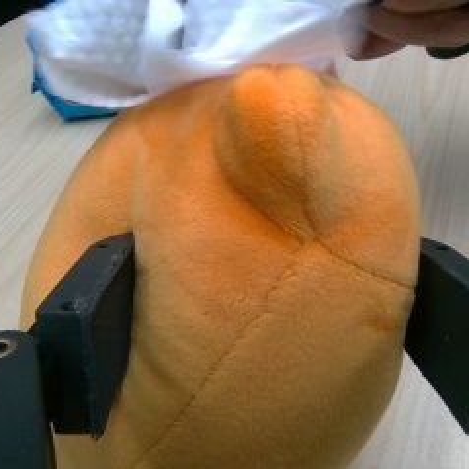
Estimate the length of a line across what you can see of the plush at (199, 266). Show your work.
Physical span: about 8.9 cm
Edge pixels: (30, 266), (417, 266)
Span in pixels = 417 - 30 = 387 px
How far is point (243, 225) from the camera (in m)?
0.078
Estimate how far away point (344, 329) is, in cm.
7.7
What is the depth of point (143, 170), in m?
0.091
